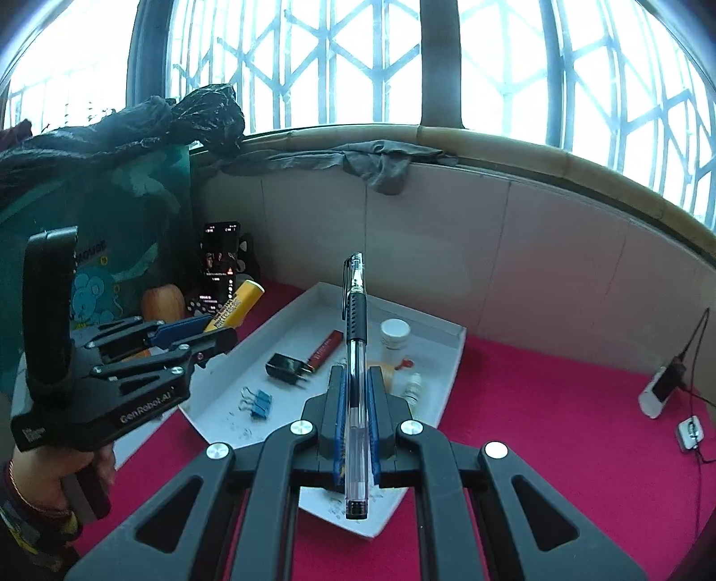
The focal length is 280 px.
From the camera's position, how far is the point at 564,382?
316 mm

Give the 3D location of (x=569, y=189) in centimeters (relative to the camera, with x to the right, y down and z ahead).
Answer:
(29.9, -15.8, 27.4)

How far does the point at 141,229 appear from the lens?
36.6 cm

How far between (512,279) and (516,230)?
2.82 inches

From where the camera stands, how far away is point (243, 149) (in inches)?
16.56

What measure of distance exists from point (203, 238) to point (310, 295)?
219 mm

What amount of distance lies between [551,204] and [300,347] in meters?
0.400

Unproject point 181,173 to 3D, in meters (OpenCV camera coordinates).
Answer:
(-0.341, -0.254, 0.419)

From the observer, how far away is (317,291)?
460mm

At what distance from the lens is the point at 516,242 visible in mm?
319

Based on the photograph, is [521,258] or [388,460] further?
[521,258]

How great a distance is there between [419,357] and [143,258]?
50.0cm

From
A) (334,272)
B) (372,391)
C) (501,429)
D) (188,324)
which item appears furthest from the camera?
(334,272)

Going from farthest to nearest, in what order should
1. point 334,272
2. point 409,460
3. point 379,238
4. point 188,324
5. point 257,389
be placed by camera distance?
1. point 334,272
2. point 379,238
3. point 257,389
4. point 188,324
5. point 409,460

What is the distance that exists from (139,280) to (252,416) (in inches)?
13.24

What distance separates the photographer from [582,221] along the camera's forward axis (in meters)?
0.260

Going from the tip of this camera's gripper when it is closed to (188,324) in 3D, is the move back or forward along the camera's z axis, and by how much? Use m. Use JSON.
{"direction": "forward", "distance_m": 0.057}

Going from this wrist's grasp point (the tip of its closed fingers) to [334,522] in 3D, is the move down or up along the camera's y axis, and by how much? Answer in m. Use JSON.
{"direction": "down", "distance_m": 0.142}

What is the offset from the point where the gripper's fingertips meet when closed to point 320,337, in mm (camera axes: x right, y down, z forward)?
(-53, 17, 279)

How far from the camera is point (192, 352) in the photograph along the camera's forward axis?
15.2 cm

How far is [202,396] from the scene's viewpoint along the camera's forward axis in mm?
285

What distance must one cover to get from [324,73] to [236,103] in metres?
0.236

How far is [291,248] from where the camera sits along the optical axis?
0.477m

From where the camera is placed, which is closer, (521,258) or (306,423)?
(306,423)

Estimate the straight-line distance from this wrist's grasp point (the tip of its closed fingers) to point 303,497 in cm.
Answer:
18.4

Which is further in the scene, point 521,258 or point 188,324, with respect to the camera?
point 521,258

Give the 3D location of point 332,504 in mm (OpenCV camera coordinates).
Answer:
(-22, 193, 211)
